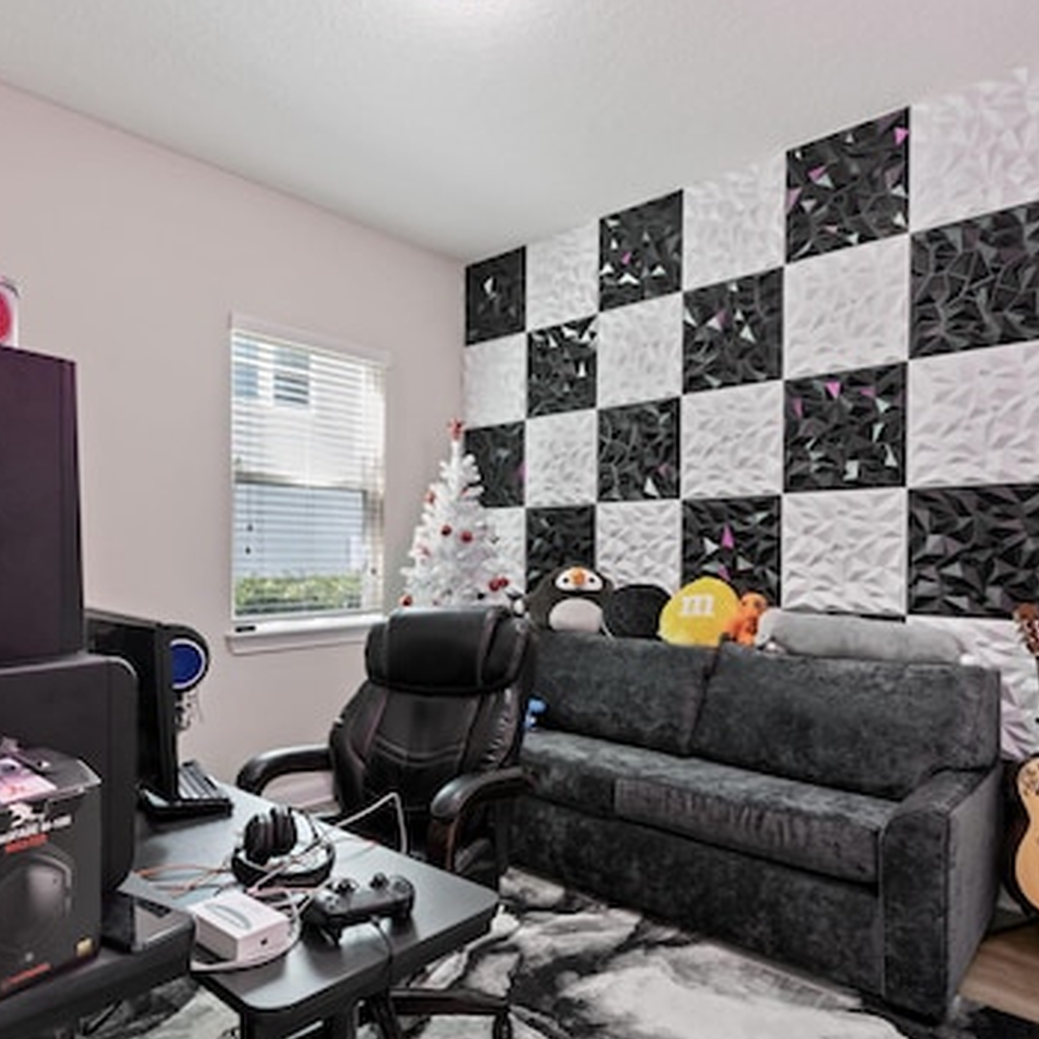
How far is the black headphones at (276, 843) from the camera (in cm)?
134.2
